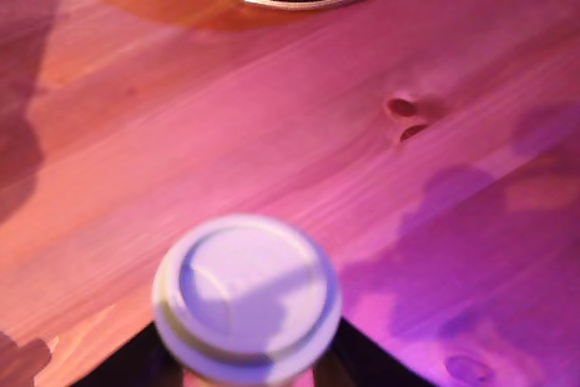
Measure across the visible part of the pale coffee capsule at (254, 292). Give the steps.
Real size ≈ 3.1 cm
Edges: (186, 366), (307, 237)
Size in the image = sqrt((307 - 186)^2 + (366 - 237)^2) = 177 px
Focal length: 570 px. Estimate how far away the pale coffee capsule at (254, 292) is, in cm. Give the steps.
Depth = focal length * real size / size in the image = 570 * 3.1 / 177 = 10.0 cm
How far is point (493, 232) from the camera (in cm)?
30.4
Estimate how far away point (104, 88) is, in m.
0.355
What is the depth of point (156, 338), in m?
0.111
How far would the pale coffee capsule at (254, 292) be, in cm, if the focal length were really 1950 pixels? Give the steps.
Depth = focal length * real size / size in the image = 1950 * 3.1 / 177 = 34.2 cm
